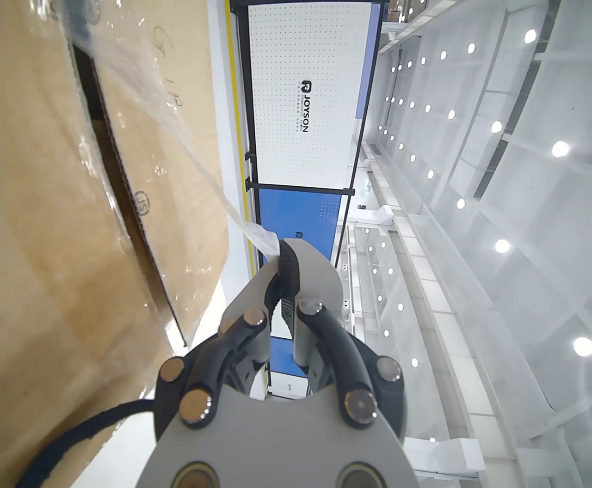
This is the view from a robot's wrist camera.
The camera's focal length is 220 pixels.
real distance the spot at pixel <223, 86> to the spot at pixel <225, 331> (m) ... 2.10
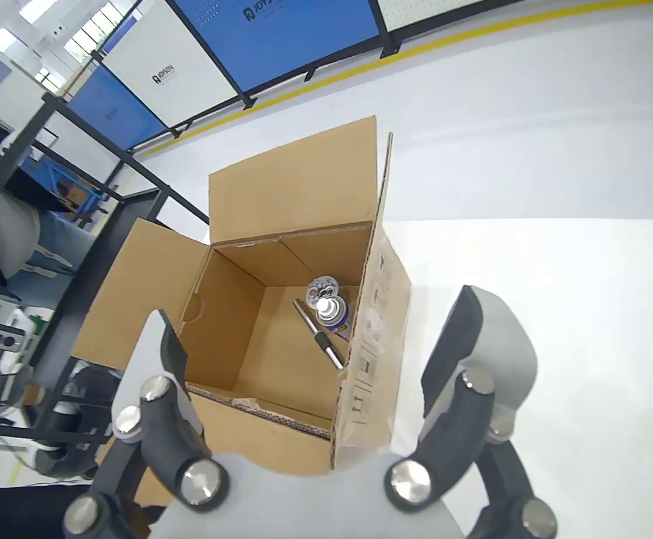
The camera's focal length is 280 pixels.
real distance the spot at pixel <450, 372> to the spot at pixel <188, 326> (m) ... 0.44
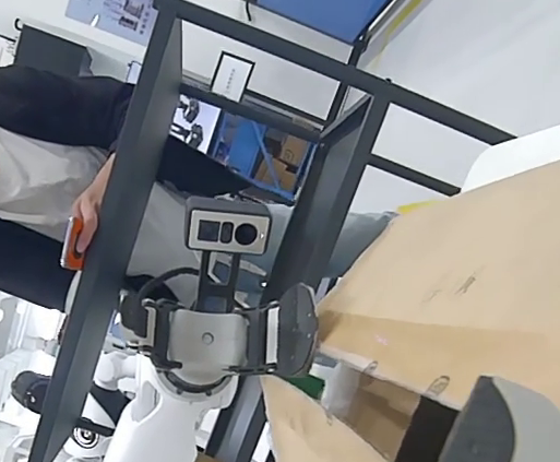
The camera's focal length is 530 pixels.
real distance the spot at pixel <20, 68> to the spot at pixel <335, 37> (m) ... 3.25
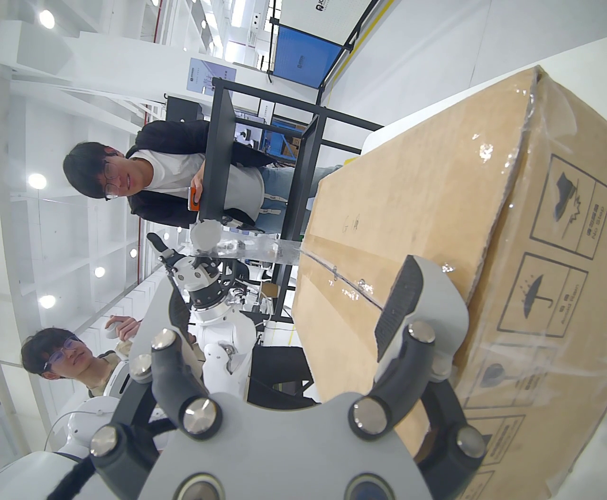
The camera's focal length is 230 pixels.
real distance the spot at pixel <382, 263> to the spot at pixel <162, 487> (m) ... 0.14
